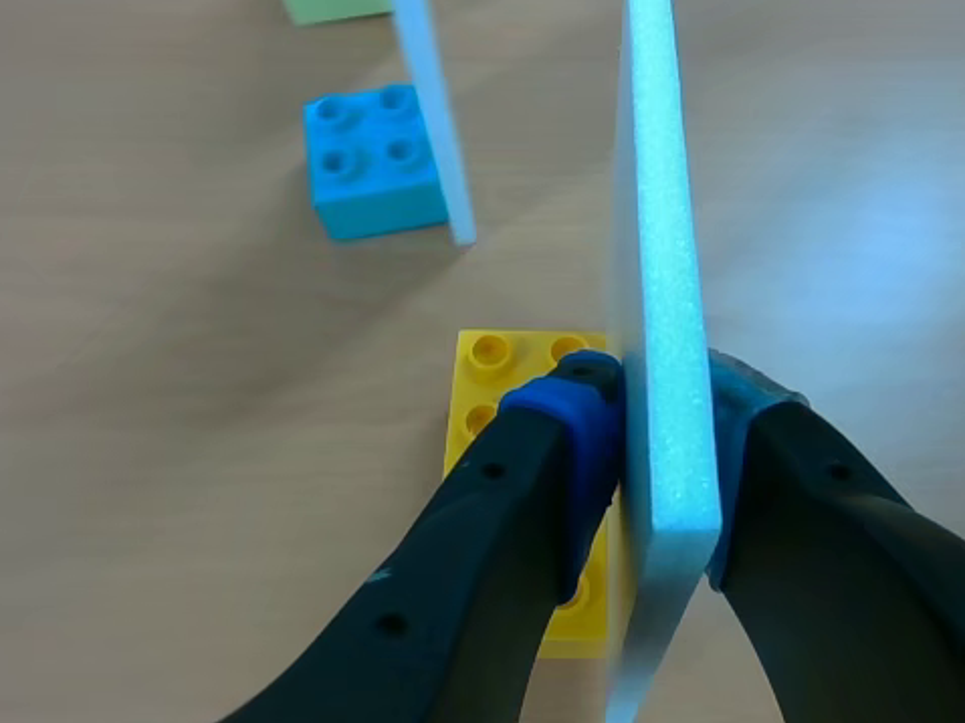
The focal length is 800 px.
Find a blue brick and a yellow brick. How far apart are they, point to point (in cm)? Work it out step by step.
Blue brick: at (374, 178), depth ≈ 19.4 cm
Yellow brick: at (499, 360), depth ≈ 17.7 cm
Gap across the image ≈ 5.5 cm
Depth gap = 19.4 - 17.7 = 1.7 cm
Straight-line distance = √(gap across the image² + depth gap²) = √(5.5² + 1.7²) = 5.8 cm
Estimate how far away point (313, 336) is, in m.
0.197
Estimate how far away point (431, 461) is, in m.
0.186
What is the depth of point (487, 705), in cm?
7.7
